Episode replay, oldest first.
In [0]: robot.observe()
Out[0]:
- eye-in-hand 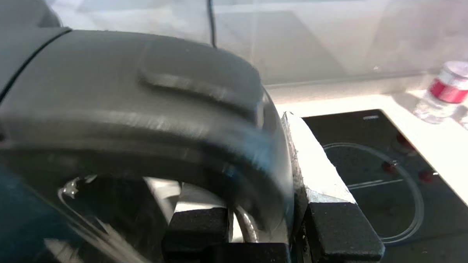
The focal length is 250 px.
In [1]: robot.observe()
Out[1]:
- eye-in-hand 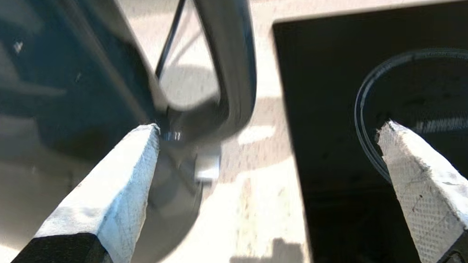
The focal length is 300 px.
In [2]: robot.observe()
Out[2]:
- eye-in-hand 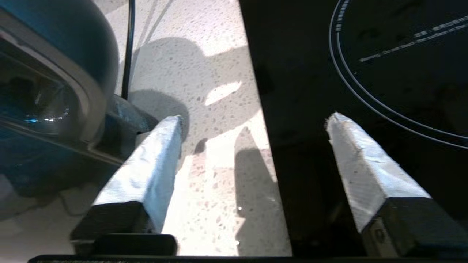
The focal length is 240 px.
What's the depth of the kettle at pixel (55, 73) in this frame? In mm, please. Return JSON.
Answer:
{"answer_mm": 117}
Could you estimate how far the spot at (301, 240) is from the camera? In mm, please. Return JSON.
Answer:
{"answer_mm": 159}
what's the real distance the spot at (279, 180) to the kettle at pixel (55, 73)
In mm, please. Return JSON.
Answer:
{"answer_mm": 154}
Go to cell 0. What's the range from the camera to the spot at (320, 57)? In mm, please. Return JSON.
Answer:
{"answer_mm": 534}
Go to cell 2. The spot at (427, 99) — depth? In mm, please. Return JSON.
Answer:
{"answer_mm": 166}
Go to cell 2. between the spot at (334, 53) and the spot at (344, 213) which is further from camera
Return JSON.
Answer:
{"answer": "spot at (334, 53)"}
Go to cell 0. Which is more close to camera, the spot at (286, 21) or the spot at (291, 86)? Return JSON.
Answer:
{"answer": "spot at (286, 21)"}
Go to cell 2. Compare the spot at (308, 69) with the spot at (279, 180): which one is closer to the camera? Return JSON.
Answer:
{"answer": "spot at (279, 180)"}
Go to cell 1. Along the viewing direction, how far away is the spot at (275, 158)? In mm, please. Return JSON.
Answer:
{"answer_mm": 302}
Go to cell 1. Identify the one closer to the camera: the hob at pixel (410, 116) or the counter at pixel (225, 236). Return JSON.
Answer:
{"answer": "counter"}
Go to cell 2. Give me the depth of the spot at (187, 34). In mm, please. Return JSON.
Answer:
{"answer_mm": 303}
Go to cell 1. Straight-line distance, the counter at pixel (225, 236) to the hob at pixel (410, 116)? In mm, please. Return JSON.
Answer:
{"answer_mm": 226}
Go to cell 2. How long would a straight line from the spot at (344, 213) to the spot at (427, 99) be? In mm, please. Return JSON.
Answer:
{"answer_mm": 100}
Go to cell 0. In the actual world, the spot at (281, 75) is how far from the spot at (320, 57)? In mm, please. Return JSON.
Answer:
{"answer_mm": 89}
